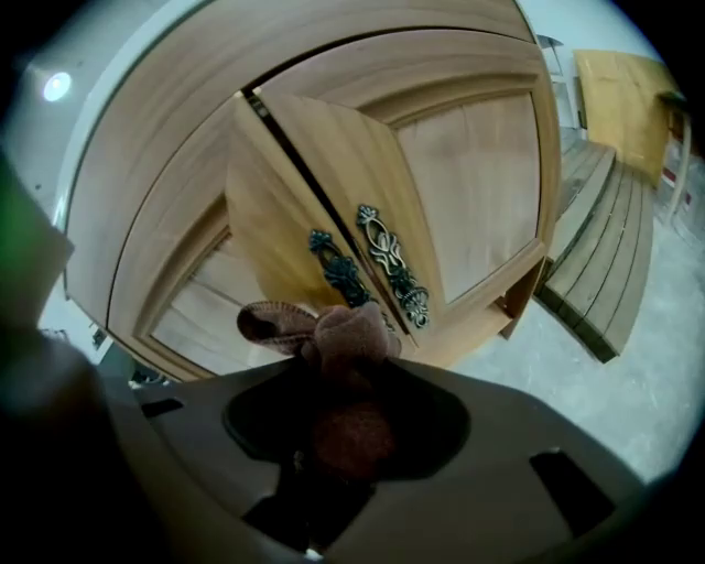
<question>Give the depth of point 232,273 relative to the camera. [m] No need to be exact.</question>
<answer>0.09 m</answer>
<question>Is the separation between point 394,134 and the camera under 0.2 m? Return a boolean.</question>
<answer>true</answer>
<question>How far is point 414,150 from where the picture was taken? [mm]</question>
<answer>79 mm</answer>
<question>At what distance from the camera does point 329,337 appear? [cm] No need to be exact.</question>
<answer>8 cm</answer>
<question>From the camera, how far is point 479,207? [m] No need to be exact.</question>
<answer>0.11 m</answer>
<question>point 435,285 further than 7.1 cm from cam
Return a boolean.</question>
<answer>true</answer>
